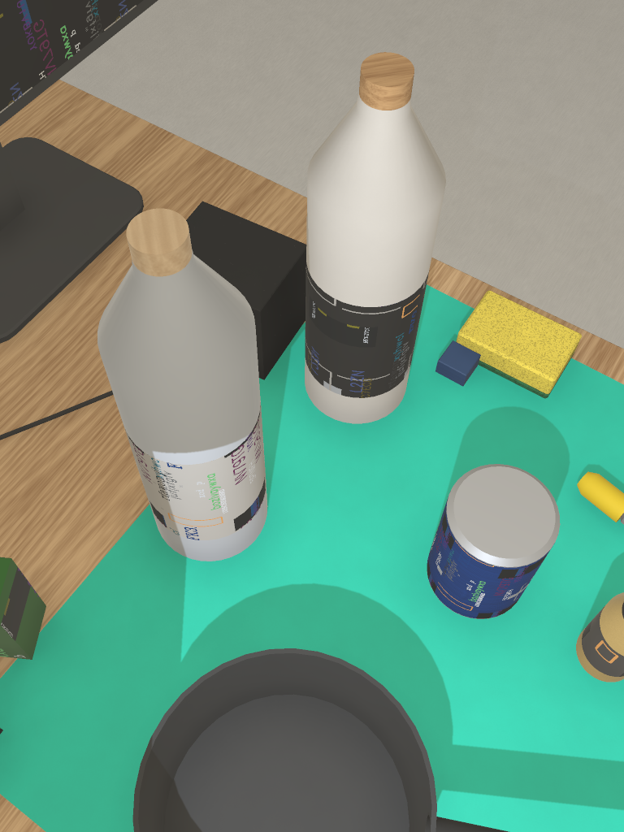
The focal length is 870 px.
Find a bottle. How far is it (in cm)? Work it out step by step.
Pixel: (188, 391)
Edge pixels: (118, 406), (257, 361)
Apparent size = √((257 − 118)² + (406 − 361)²) = 146 px
Physical size ≈ 8.4 cm
Depth = focal length × physical size ÷ apparent size = 870 × 8.4 ÷ 146 = 50.1 cm
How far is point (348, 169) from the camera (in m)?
0.518
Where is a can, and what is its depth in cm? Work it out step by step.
Pixel: (491, 539)
Edge pixels: (443, 511), (536, 571)
Apparent size = √((536 − 443)² + (571 − 511)²) = 111 px
Physical size ≈ 7.2 cm
Depth = focal length × physical size ÷ apparent size = 870 × 7.2 ÷ 111 = 56.4 cm
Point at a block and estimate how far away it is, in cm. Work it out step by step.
Pixel: (457, 363)
Edge pixels: (442, 354), (473, 371)
Apparent size = √((473 − 442)² + (371 − 354)²) = 35 px
Physical size ≈ 3.0 cm
Depth = focal length × physical size ÷ apparent size = 870 × 3.0 ÷ 35 = 74.6 cm
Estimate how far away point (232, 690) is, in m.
0.568
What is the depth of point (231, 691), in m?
0.571
